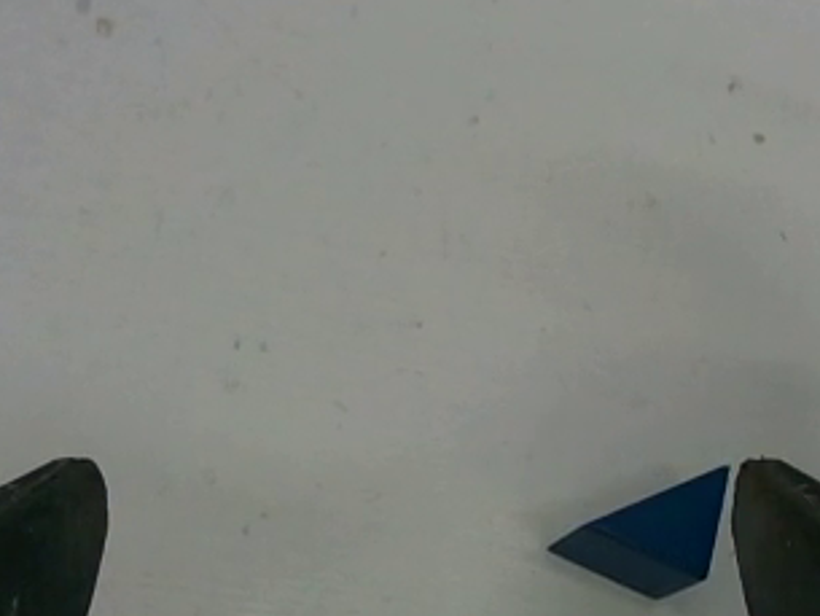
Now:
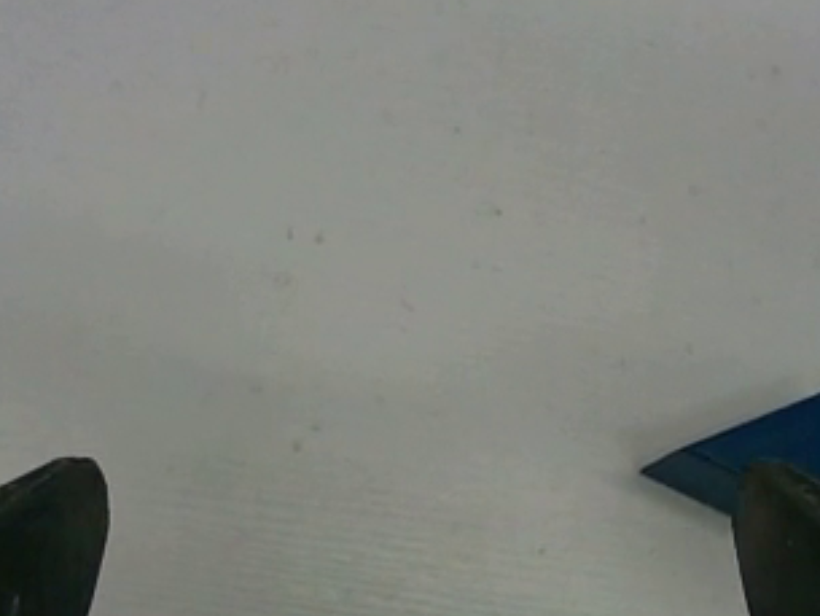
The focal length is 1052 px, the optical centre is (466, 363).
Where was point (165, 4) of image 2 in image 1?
[124, 142]
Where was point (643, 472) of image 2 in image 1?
[550, 548]
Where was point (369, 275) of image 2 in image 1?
[308, 379]
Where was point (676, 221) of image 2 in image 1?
[572, 332]
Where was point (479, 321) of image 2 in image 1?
[405, 419]
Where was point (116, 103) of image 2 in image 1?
[81, 228]
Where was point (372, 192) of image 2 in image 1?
[309, 306]
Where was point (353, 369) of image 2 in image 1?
[295, 462]
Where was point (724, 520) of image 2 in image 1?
[621, 590]
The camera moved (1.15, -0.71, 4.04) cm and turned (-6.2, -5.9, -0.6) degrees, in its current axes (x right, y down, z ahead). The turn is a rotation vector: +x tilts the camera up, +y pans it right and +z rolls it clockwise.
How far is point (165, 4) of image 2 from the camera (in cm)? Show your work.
Match in image 1: (124, 142)
Lens distortion: small
With the camera's turn undone = (124, 142) rotated by (6.2, 5.9, 0.6) degrees = (235, 25)
Disparity in x = 235 - 165 = 70 px
Pixels from centre = 235 - 466 = -231 px
Depth = (focal length · move right - pixels from centre · move ahead) / disparity = (1052 · 1.15 - (-231) · 4.04) / 70 = (1209.8 - (-933.24)) / 70 = 2143.04 / 70 = 30.6 cm
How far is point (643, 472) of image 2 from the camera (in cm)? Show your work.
Match in image 1: (550, 548)
Lens distortion: small
With the camera's turn undone = (550, 548) rotated by (6.2, 5.9, 0.6) degrees = (657, 435)
Disparity in y = 435 - 472 = -37 px
Pixels from centre = 435 - 363 = 72 px
Depth = (focal length · move down - pixels from centre · move ahead) / disparity = (1052 · (-0.71) - 72 · 4.04) / (-37) = (-746.92 - 290.88) / (-37) = -1037.8 / (-37) = 28.0 cm
